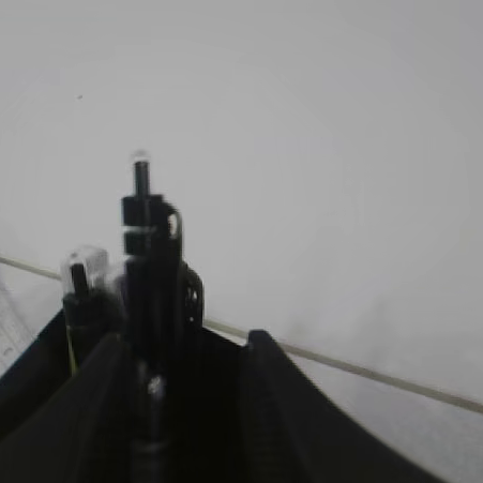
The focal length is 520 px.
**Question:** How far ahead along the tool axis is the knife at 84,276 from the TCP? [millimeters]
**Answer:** approx. 32 mm

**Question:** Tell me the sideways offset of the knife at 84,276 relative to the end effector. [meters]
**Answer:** left by 0.027 m

